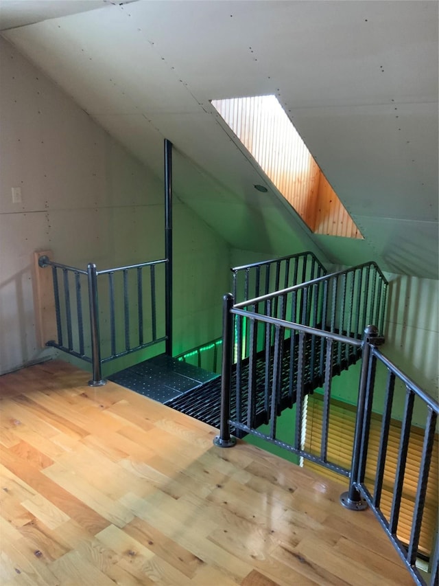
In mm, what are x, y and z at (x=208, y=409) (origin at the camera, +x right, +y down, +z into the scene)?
(-69, 755, 3004)

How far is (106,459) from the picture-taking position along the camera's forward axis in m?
2.44

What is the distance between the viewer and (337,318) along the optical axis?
4.54m

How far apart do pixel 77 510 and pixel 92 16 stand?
7.94 ft

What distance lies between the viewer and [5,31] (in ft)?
9.59

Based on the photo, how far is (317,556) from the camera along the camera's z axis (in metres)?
1.83

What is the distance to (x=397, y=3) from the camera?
1.67m

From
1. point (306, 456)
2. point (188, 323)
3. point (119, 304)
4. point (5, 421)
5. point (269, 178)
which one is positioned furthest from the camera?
point (188, 323)

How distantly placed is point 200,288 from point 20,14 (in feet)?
9.85

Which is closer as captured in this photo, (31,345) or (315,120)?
(315,120)

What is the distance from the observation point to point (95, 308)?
315cm

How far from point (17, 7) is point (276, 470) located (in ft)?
8.97

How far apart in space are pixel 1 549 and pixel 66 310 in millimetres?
1951

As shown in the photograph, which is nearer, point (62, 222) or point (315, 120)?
point (315, 120)

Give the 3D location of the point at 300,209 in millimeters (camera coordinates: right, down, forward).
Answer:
(657, -677, 3785)

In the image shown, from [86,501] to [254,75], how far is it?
7.27 feet

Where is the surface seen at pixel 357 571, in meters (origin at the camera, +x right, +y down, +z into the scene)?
(0.52, 1.06, 1.77)

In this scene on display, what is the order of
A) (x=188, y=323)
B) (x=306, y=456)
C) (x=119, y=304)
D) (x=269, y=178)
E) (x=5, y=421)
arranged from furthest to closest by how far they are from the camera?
1. (x=188, y=323)
2. (x=119, y=304)
3. (x=269, y=178)
4. (x=5, y=421)
5. (x=306, y=456)

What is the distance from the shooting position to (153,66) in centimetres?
263

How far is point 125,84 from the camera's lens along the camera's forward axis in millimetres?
2945

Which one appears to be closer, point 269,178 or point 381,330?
point 269,178

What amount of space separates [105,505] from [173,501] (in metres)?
0.30

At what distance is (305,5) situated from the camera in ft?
5.95
